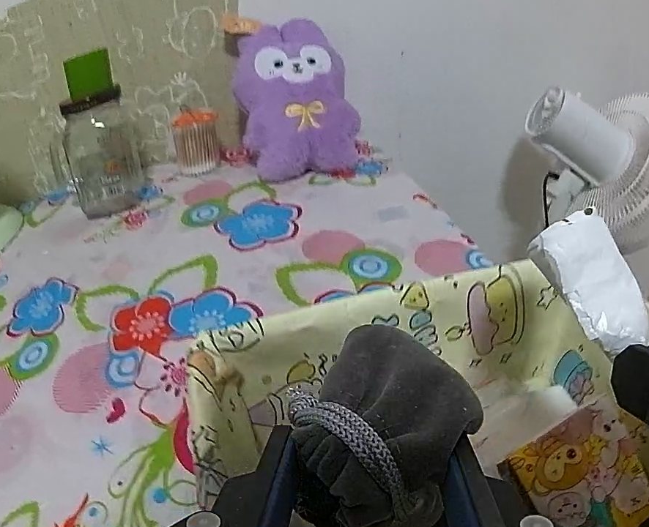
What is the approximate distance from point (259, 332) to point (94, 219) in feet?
1.32

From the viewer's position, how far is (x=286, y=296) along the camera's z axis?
1.103ft

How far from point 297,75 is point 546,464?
0.47 m

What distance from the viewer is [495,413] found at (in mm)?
199

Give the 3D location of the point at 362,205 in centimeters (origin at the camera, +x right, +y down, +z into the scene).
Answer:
(3.7, -5.9, 45.0)

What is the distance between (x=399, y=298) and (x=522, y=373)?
96mm

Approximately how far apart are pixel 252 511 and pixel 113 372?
0.24 m

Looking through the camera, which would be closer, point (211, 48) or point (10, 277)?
point (10, 277)

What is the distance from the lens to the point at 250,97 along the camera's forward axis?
0.50 m

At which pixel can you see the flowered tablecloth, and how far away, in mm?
(67,323), 325 mm

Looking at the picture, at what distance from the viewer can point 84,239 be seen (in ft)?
1.43

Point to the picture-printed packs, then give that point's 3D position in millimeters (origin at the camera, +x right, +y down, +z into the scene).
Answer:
[581,485], at (91, 77, 126)

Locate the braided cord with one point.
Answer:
[360, 433]

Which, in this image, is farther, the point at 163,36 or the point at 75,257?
the point at 163,36

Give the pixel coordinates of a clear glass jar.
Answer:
(101, 163)

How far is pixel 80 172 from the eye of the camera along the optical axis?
17.21 inches

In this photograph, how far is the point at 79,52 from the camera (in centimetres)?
48.4

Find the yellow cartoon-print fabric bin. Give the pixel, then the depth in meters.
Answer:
(244, 397), 0.177 meters

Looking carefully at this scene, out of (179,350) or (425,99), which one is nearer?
(179,350)

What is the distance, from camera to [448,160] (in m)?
0.73

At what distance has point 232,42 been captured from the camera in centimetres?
54.3

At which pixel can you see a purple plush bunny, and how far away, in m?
[295, 100], 0.485 m

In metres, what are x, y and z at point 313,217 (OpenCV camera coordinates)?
(-0.010, -0.045, 0.433)
